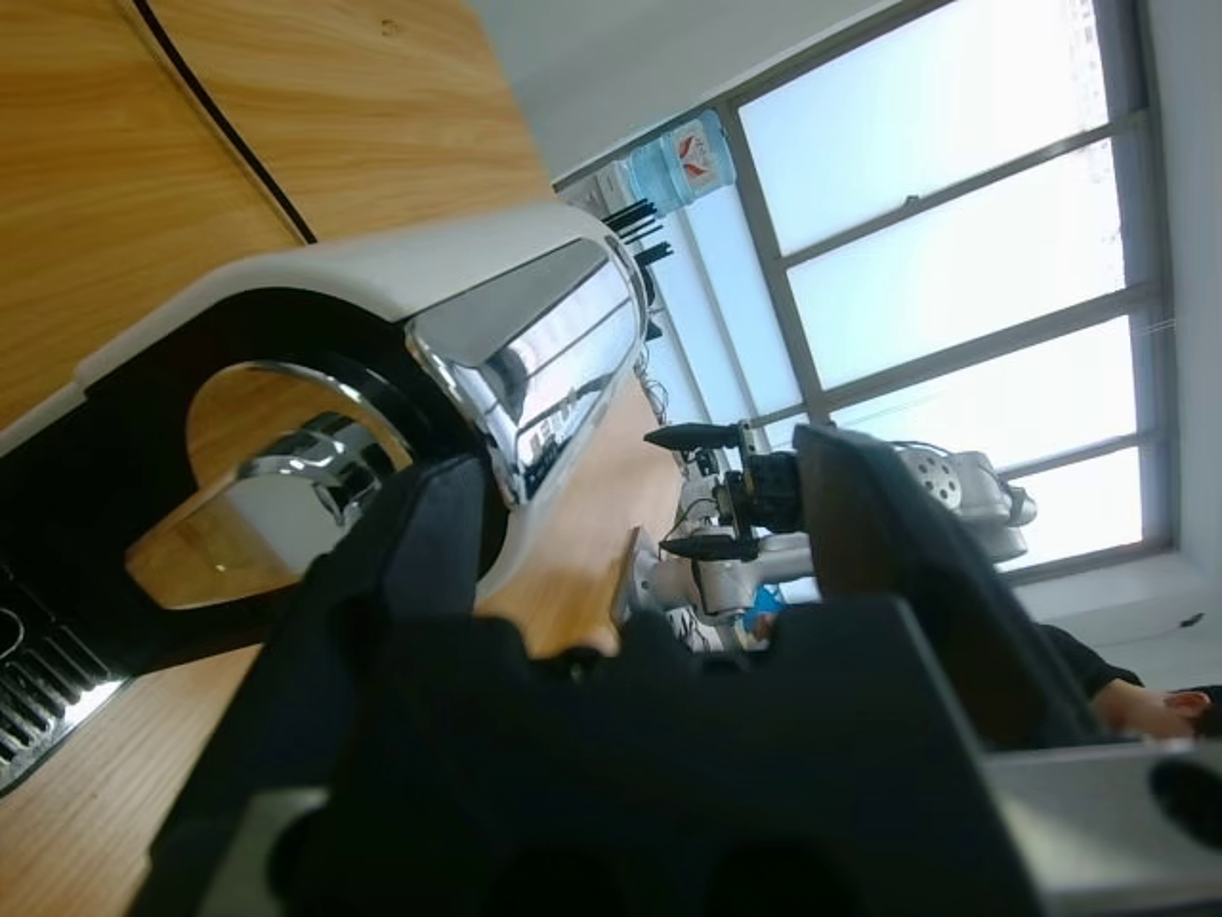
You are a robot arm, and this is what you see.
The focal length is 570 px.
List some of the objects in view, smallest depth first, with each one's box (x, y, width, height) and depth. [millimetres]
white black coffee machine: [0, 203, 647, 590]; 163 mm
blue plastic water jug: [628, 111, 107, 105]; 2145 mm

